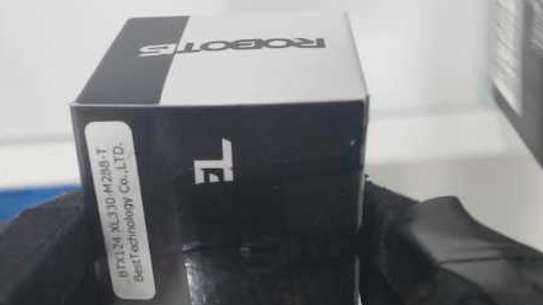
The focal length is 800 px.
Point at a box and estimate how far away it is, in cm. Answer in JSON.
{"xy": [219, 127], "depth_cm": 12.8}
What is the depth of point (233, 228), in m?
0.138
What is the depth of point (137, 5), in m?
0.235
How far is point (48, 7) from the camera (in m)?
0.237
